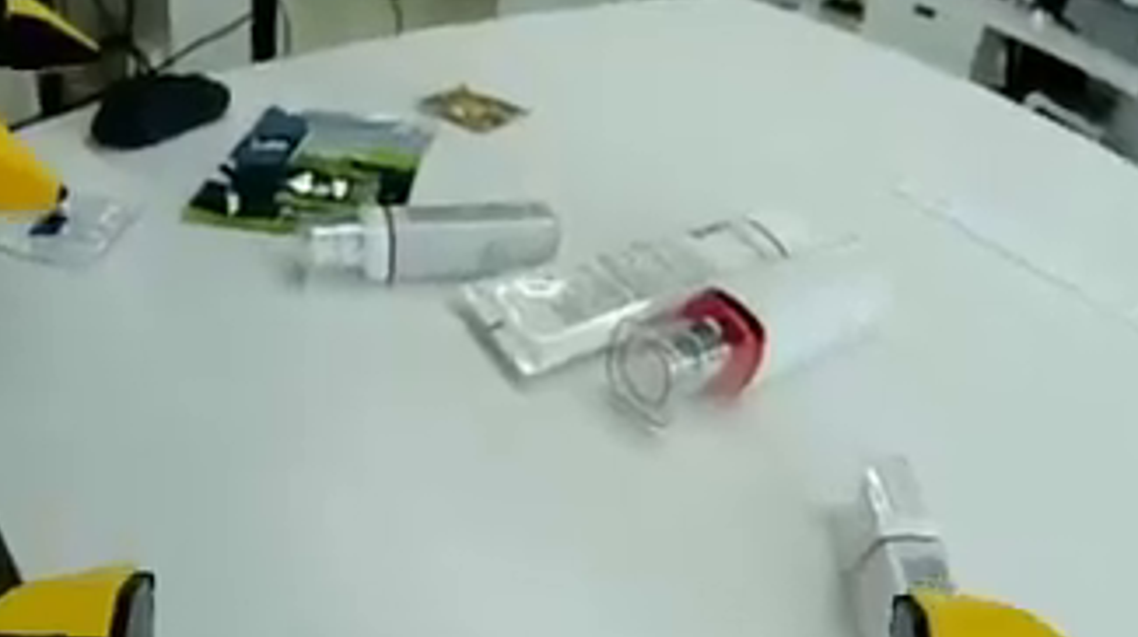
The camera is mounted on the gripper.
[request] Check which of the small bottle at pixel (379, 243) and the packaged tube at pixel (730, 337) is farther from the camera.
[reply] The small bottle.
